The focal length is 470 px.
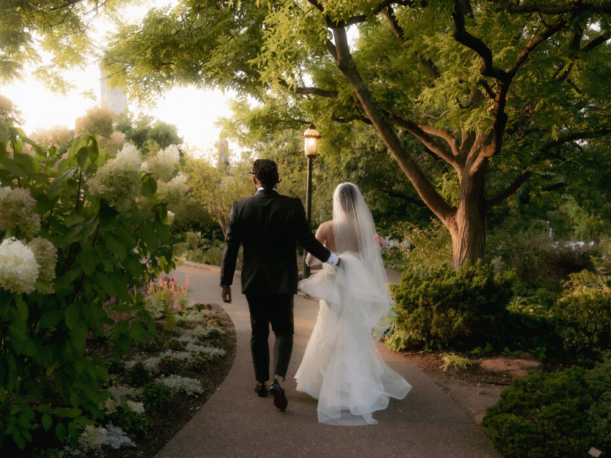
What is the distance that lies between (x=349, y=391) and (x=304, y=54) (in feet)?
21.0

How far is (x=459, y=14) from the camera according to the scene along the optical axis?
5.95 metres

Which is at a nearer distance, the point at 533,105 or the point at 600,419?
the point at 600,419

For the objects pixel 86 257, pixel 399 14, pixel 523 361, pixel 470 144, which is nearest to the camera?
pixel 86 257

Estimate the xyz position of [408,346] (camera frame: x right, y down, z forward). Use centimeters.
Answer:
(147, 168, 671)

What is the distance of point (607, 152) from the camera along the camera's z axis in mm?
9475

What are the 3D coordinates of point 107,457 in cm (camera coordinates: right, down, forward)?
(-137, 158, 326)

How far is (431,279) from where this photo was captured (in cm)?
682

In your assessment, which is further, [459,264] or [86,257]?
[459,264]

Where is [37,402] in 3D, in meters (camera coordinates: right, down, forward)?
(-2.20, 1.43, 3.88)

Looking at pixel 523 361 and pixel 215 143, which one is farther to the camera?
pixel 215 143

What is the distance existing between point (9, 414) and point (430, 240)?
44.0 feet

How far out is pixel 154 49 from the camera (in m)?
9.83

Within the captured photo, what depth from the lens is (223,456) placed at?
11.4 ft

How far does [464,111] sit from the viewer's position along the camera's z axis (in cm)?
882

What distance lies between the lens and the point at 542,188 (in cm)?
1267

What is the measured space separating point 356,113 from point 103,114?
28.2 feet

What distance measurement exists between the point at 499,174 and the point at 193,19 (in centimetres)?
1388

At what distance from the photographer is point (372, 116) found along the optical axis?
9340mm

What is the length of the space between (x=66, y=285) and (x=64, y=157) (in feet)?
3.06

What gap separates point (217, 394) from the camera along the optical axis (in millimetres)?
4723

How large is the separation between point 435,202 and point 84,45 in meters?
8.77

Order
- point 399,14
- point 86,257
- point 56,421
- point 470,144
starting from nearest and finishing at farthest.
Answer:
point 86,257 < point 56,421 < point 399,14 < point 470,144
